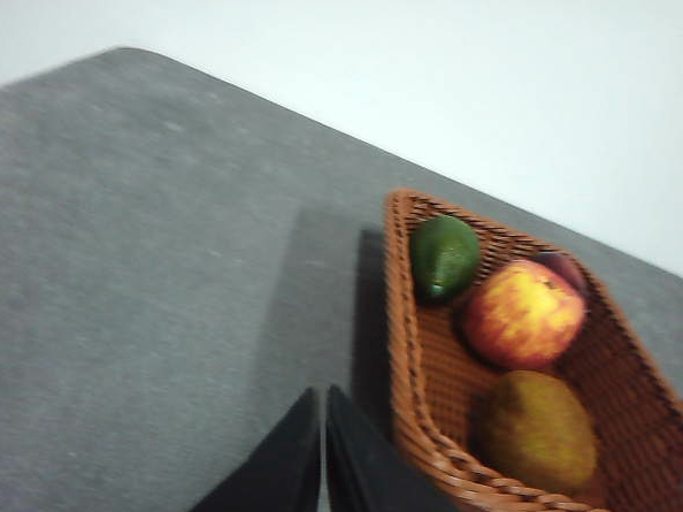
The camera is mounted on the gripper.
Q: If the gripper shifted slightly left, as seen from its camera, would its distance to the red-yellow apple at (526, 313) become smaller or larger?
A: larger
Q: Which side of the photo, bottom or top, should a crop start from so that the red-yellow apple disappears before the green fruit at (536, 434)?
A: top
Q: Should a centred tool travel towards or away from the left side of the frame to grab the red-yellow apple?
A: away from
